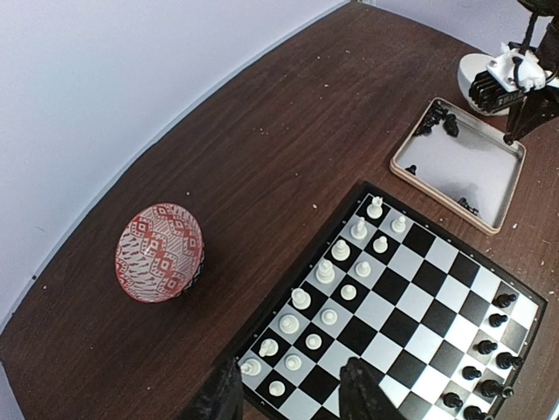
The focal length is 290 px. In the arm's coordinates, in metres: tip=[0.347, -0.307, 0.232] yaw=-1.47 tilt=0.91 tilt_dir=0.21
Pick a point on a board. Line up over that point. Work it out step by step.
Board: pixel (414, 321)
Spot straight below the gripper: (318, 362)
Error right in the image ≈ 0.101 m
Error up in the image ≈ 0.035 m
Image right, in the arm's axes = (cos(yaw), sin(yaw)) = (cos(-1.47), sin(-1.47)) = (0.101, -0.995)
Image up, in the arm's axes = (-sin(yaw), cos(yaw)) = (0.995, 0.101)
Move = error right * image right + error up * image up = 0.101 * (0.101, -0.995) + 0.035 * (0.995, 0.101) = (0.045, -0.097) m
Target = tip + move = (0.347, -0.307) + (0.045, -0.097) = (0.392, -0.404) m
Length of the move = sqrt(0.045^2 + (-0.097)^2) = 0.107 m
Lined up to begin with (within 0.02 m)? 0.107 >= 0.02, so no
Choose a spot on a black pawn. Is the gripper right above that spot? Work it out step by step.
Black pawn: pixel (495, 319)
Spot straight below the gripper: (318, 362)
Error right in the image ≈ 0.196 m
Error up in the image ≈ 0.023 m
Image right, in the arm's axes = (cos(yaw), sin(yaw)) = (cos(-1.47), sin(-1.47)) = (0.101, -0.995)
Image up, in the arm's axes = (-sin(yaw), cos(yaw)) = (0.995, 0.101)
Move = error right * image right + error up * image up = 0.196 * (0.101, -0.995) + 0.023 * (0.995, 0.101) = (0.043, -0.193) m
Target = tip + move = (0.347, -0.307) + (0.043, -0.193) = (0.390, -0.500) m
Length of the move = sqrt(0.043^2 + (-0.193)^2) = 0.198 m
Lined up (within 0.02 m)? 0.198 >= 0.02, so no
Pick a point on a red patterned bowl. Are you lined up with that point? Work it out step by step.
Red patterned bowl: pixel (160, 249)
Spot straight below the gripper: (318, 362)
Error right in the image ≈ -0.198 m
Error up in the image ≈ 0.130 m
Image right, in the arm's axes = (cos(yaw), sin(yaw)) = (cos(-1.47), sin(-1.47)) = (0.101, -0.995)
Image up, in the arm's axes = (-sin(yaw), cos(yaw)) = (0.995, 0.101)
Move = error right * image right + error up * image up = -0.198 * (0.101, -0.995) + 0.130 * (0.995, 0.101) = (0.109, 0.210) m
Target = tip + move = (0.347, -0.307) + (0.109, 0.210) = (0.456, -0.097) m
Length of the move = sqrt(0.109^2 + 0.210^2) = 0.237 m
Lined up (within 0.02 m)? 0.237 >= 0.02, so no
